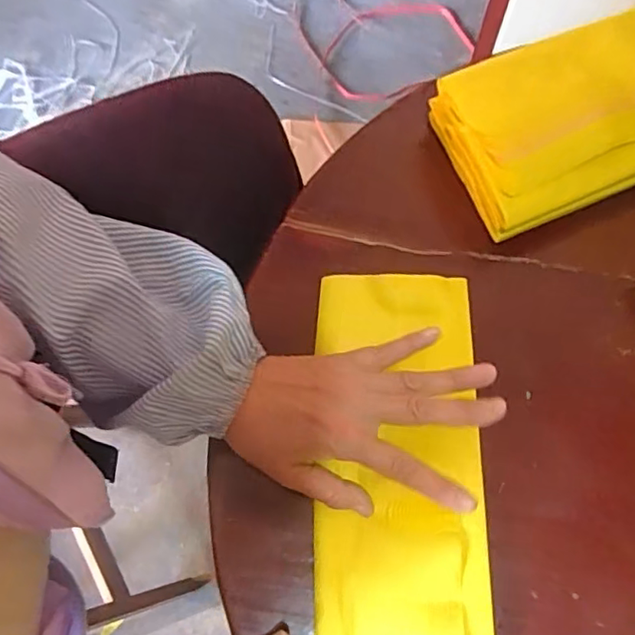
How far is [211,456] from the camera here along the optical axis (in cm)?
37.9

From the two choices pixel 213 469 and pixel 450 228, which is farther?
pixel 450 228

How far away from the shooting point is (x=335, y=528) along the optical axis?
1.206 feet

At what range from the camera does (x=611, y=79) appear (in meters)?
0.459

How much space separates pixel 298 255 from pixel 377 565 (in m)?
0.242

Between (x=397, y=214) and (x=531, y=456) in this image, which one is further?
(x=397, y=214)

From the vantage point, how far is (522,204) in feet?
1.440

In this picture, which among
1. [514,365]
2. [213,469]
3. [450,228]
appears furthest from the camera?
[450,228]

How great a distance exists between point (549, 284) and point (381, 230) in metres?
0.136

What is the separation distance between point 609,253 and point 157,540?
2.367ft

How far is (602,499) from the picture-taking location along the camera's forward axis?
0.379 meters

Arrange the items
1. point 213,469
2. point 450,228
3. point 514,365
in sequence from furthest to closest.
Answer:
1. point 450,228
2. point 514,365
3. point 213,469

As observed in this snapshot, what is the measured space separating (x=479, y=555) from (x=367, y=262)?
0.238 meters

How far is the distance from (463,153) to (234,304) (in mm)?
223

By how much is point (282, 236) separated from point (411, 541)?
25.3 centimetres

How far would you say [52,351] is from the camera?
326mm

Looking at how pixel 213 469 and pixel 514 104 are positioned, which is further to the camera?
pixel 514 104

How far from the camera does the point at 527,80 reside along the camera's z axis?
0.459 m

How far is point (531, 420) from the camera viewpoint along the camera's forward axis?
0.409 m

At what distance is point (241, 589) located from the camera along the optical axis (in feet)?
1.175

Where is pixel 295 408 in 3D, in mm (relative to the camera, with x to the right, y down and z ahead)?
(-13, 62, 362)

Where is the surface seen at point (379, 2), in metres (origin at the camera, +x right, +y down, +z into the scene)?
(0.126, -0.577, 1.269)

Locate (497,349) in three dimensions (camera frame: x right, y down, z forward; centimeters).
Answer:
(13.6, 2.9, 43.0)
